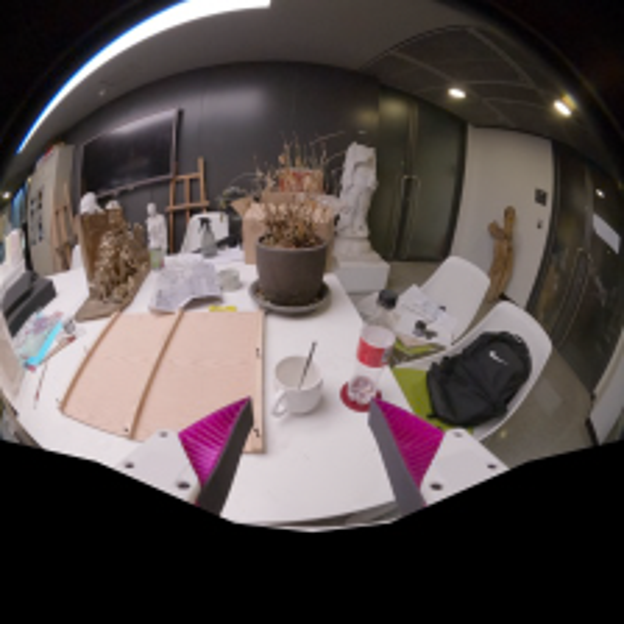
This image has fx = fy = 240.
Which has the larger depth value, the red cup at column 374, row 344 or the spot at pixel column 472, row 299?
the spot at pixel column 472, row 299
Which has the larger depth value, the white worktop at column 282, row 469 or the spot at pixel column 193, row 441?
the white worktop at column 282, row 469
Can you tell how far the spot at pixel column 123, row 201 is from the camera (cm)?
196.4 cm
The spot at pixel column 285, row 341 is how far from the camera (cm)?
63.8 cm
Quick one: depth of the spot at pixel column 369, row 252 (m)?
2.484 m
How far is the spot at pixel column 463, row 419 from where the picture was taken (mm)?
669 mm
